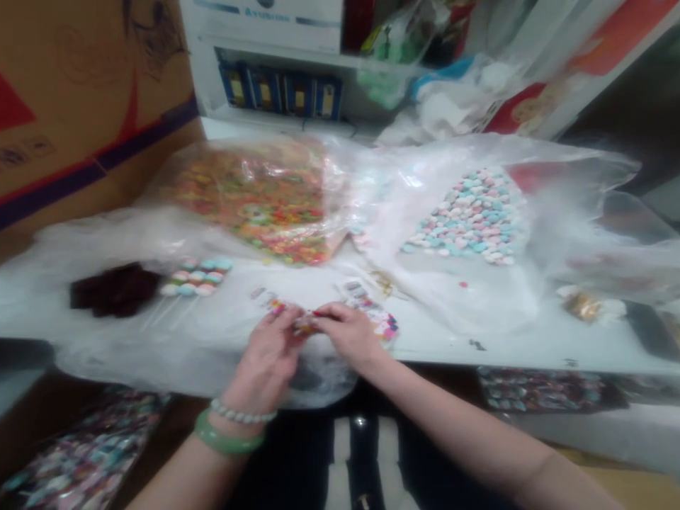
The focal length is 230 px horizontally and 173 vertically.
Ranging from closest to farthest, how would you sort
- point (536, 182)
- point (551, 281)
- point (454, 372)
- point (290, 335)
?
point (290, 335)
point (551, 281)
point (536, 182)
point (454, 372)

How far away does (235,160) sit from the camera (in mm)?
606

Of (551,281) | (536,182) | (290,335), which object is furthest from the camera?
(536,182)

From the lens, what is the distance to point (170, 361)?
29.6 centimetres

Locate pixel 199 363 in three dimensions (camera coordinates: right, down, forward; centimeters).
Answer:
(-18.5, 19.0, 29.4)

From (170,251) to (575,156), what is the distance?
2.404 feet

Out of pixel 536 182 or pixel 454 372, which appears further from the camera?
pixel 454 372

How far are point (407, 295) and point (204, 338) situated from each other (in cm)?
38.4

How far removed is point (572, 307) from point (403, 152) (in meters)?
0.67

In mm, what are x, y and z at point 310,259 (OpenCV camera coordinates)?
(-66, 13, 506)

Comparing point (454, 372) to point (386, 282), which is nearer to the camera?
point (386, 282)

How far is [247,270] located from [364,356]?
32.9 centimetres

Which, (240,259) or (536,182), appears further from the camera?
(536,182)

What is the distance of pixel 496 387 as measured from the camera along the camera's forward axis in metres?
0.59

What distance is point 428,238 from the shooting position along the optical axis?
0.62 meters

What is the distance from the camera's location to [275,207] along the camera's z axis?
2.036 ft

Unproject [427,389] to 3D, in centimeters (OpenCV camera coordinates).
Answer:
(10.2, 20.9, 26.0)

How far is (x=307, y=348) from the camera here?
1.204 ft

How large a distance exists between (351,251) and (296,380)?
0.35m

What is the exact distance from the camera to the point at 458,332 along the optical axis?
1.468 feet

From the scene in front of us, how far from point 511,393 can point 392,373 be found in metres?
0.59

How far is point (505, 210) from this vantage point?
630 mm

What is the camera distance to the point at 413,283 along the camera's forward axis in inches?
20.16
